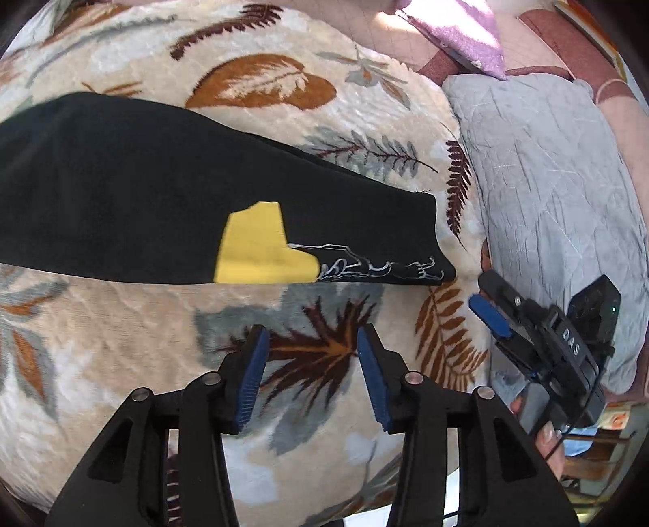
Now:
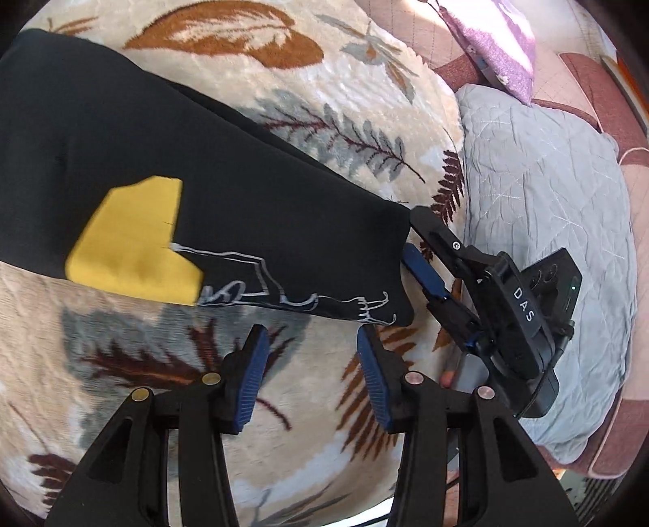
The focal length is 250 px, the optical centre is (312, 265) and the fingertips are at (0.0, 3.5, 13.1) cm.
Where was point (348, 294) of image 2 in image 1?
[408, 260]
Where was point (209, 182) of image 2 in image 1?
[298, 201]
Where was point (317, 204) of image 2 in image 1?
[371, 205]
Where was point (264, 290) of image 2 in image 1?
[358, 262]
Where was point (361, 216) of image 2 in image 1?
[401, 207]
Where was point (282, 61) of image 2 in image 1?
[310, 102]
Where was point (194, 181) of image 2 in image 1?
[287, 201]
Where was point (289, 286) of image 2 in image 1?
[371, 258]
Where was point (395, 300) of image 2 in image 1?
[439, 262]
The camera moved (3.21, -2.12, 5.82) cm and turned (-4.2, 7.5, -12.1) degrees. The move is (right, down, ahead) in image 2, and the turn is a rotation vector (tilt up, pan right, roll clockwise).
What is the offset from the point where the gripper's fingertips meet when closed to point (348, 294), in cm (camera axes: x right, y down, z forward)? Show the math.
In image 1: (408, 260)
Lens distortion: small
Without the rotation = (408, 260) rotated by (4.2, -7.5, 12.1) degrees = (373, 258)
Parallax in y = 258 - 294 = -36 px
Pixels from centre = 258 - 265 = -7 px
Depth = (focal length × move down - pixels from centre × move ahead) / parallax = (250 × (-2.12) - (-7) × 5.82) / (-36) = (-530 - (-40.74)) / (-36) = -489.26 / (-36) = 13.6 cm
Right of the camera = (x - centre x) × depth / focal length = (348 - 312) × 13.6 / 250 = 2.0 cm
Down from the camera = (y - centre y) × depth / focal length = (294 - 265) × 13.6 / 250 = 1.6 cm
Offset = (right, down, depth) - fingertips = (2.0, 1.6, 13.6) - (0.0, 3.5, 13.1) = (2.0, -1.9, 0.5) cm
Would the fingertips close on that exact spot? maybe
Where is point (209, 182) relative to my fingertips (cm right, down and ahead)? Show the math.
In image 1: (298, 201)
Lens distortion: too large to triangulate
Depth ≈ 12.0 cm
Right of the camera ≈ -5.5 cm
Down from the camera ≈ -4.5 cm
Offset = (right, down, depth) - fingertips = (-5.5, -4.5, 12.0) - (0.0, 3.5, 13.1) = (-5.5, -8.0, -1.1) cm
Would the fingertips close on that exact spot? no
